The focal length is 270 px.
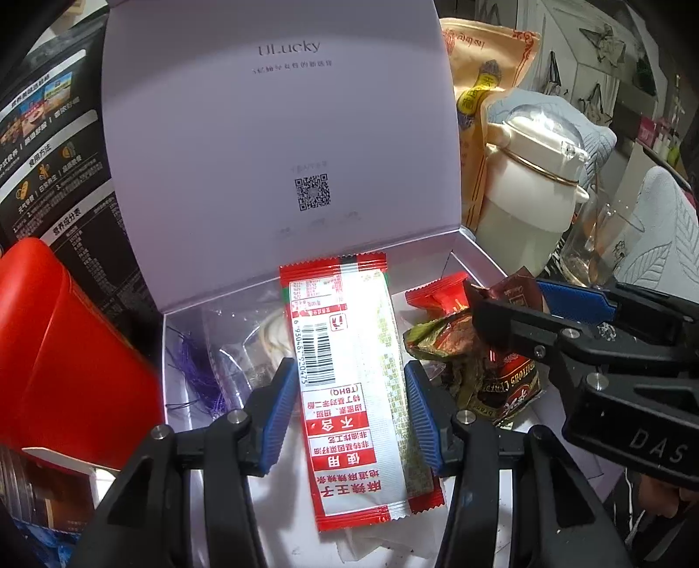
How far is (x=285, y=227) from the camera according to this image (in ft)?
0.47

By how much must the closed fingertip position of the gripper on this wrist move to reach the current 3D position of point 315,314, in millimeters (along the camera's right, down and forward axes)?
(-16, -25, 0)

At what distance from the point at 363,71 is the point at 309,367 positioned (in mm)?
164

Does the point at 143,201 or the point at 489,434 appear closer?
the point at 489,434

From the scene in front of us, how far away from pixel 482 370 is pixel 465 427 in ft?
0.19

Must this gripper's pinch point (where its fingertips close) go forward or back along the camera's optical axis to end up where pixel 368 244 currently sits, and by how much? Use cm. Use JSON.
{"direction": "forward", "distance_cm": 3.9}

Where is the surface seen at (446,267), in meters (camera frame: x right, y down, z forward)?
(0.082, -0.024, 0.214)

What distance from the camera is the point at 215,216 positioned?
127 millimetres

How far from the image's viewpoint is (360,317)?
0.428 ft

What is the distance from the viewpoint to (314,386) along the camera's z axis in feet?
0.37

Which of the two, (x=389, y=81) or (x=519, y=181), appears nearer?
(x=389, y=81)

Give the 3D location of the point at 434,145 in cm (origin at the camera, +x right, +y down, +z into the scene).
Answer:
(5.7, -10.0, 15.1)

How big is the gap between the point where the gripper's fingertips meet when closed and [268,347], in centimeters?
4.3

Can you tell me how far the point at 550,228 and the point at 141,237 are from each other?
0.28 m

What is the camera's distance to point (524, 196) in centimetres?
16.3

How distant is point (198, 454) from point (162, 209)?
120 mm

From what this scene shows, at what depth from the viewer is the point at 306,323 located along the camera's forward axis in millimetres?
128

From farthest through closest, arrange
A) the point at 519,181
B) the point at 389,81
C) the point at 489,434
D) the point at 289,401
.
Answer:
the point at 519,181 > the point at 389,81 > the point at 289,401 > the point at 489,434

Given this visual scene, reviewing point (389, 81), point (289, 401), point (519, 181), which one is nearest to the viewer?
point (289, 401)

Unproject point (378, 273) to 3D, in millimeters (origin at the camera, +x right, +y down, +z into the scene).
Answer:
(16, -12, 142)

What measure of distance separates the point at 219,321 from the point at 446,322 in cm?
13.4

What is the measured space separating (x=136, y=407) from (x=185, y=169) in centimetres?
12.7

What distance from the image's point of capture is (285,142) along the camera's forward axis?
0.402 feet

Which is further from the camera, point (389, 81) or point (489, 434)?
point (389, 81)

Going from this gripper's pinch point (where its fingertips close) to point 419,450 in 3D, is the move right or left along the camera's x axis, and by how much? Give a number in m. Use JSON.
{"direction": "right", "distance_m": 0.031}

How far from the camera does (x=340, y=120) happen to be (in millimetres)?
126

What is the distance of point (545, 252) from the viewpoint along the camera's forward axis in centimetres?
19.4
